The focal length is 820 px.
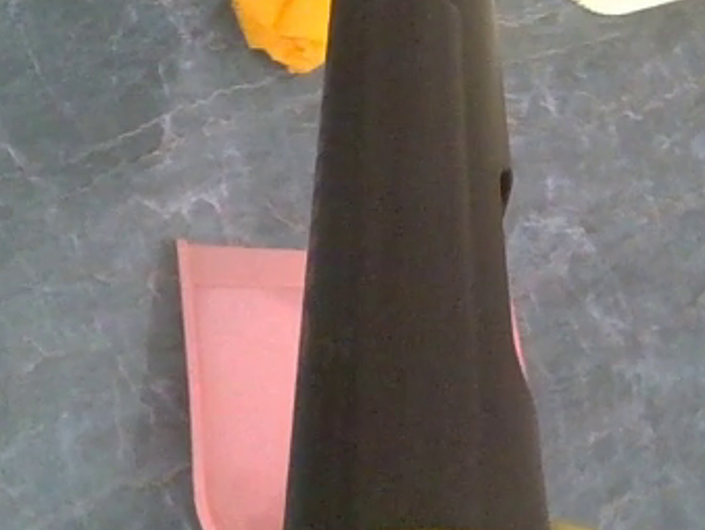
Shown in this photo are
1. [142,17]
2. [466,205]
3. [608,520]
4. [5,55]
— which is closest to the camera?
[466,205]

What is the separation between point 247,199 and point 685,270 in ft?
0.861

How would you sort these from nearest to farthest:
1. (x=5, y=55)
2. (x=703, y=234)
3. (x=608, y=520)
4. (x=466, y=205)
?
(x=466, y=205) < (x=5, y=55) < (x=608, y=520) < (x=703, y=234)

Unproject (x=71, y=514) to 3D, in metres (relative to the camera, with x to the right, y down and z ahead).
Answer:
(-0.096, 0.085, 0.286)

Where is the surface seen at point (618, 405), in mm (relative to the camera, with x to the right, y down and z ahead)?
(139, 73, 420)

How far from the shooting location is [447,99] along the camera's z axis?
88 mm

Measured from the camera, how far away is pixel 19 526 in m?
0.278

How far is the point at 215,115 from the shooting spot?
31.5cm

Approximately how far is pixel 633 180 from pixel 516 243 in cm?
9.0

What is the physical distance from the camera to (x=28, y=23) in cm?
28.3

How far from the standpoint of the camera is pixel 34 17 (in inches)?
11.19

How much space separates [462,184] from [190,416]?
24.3cm

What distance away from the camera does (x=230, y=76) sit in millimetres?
319

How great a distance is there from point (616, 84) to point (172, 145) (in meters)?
0.243

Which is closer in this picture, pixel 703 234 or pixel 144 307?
pixel 144 307

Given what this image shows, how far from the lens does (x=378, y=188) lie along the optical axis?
0.270 ft

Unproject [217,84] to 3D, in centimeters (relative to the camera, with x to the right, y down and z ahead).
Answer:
(-5.1, -6.9, 31.6)

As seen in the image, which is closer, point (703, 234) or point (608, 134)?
point (608, 134)

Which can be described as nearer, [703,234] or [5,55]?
[5,55]

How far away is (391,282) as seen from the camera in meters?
0.076

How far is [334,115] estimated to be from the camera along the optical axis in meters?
0.091

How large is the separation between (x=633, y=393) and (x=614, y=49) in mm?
182

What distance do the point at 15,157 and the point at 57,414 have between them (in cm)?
8.8
